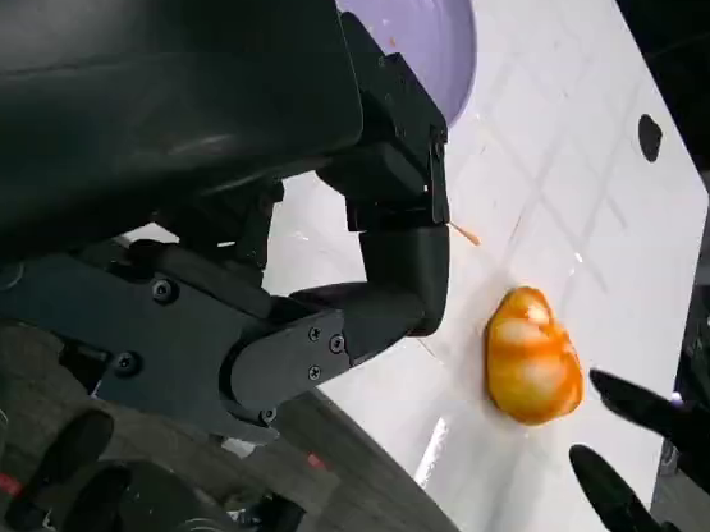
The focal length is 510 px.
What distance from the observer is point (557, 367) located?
345 millimetres

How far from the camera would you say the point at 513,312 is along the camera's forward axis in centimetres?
36.4

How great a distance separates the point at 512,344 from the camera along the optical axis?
35.4 cm

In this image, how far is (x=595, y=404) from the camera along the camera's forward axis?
1.546 ft

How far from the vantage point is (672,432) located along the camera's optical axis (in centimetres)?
28.2

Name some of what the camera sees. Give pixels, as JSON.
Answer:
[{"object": "lavender plate", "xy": [435, 36]}]

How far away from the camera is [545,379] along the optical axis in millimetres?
343

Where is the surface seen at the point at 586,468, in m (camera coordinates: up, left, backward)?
(-0.123, -0.140, -0.295)

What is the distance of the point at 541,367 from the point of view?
344 mm

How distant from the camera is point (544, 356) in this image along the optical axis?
346 mm
